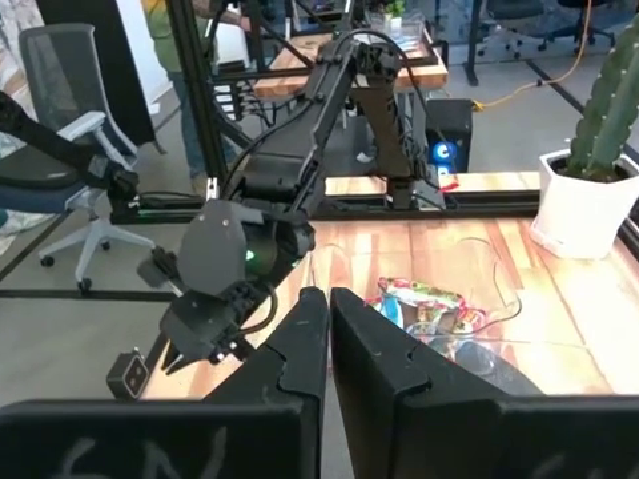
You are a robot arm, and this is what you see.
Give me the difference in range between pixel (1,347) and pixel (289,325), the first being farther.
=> By about 171.7 cm.
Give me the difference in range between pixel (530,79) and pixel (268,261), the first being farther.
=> By about 361.2 cm.
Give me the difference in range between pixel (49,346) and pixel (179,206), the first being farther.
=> By about 81.8 cm.
